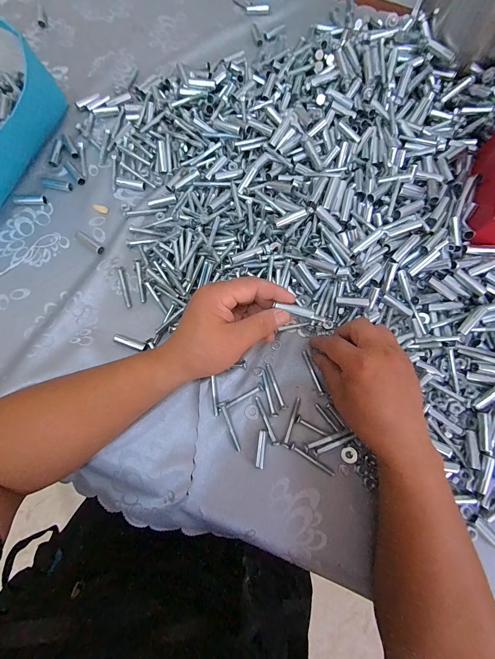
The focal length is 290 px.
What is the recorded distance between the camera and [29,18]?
483mm

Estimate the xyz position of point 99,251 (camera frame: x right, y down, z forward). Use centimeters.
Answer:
(-19.1, -10.1, 37.6)

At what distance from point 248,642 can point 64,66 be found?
0.90m

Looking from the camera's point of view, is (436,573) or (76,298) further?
(76,298)

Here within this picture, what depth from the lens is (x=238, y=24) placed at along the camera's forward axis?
1.644 feet

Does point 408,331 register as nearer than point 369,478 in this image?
No

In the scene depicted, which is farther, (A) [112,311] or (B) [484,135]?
(B) [484,135]

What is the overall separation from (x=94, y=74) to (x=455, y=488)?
0.76 meters

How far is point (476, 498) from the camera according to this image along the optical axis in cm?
30.9

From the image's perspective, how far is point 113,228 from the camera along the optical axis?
38.9 centimetres

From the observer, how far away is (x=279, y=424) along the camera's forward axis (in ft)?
1.09

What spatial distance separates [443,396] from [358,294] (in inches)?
5.98

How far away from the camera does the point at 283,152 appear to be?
39.7cm

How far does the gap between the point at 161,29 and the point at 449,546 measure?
0.81 meters

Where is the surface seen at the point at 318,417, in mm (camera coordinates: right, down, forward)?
(82, 101, 333)

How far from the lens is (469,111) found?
41.9 cm

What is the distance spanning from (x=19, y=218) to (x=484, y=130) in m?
0.67

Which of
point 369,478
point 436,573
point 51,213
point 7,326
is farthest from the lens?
point 51,213

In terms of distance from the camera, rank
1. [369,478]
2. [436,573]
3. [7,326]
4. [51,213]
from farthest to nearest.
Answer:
[51,213]
[7,326]
[369,478]
[436,573]

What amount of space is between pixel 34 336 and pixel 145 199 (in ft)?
0.75

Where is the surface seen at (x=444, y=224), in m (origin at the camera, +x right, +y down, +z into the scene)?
(0.249, -0.133, 0.366)

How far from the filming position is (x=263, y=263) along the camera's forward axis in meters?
0.35

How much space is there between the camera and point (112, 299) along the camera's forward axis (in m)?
0.36
